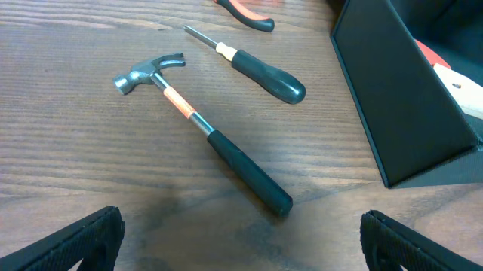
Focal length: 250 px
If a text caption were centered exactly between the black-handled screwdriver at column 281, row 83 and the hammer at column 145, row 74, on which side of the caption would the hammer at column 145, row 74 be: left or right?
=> left
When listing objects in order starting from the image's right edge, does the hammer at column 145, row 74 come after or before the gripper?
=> after
